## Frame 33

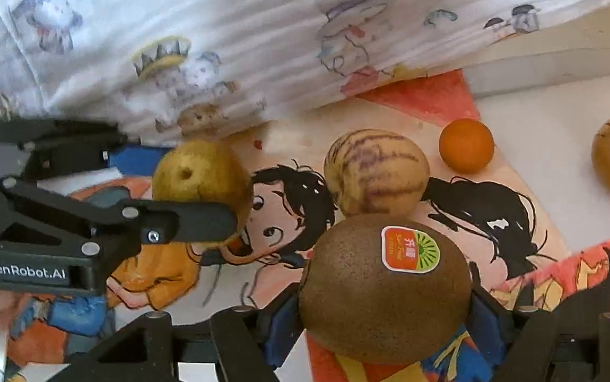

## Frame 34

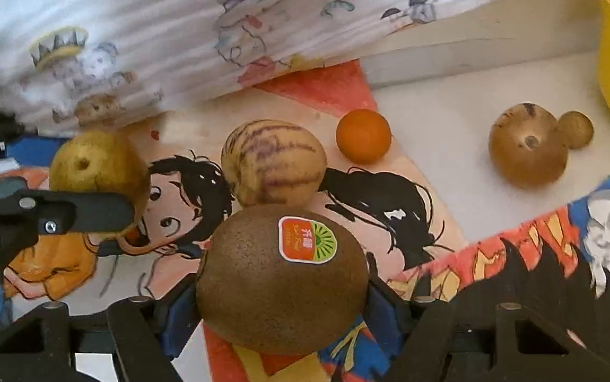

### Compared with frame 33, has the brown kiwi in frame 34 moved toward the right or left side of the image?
left

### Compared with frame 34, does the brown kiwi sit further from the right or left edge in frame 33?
left

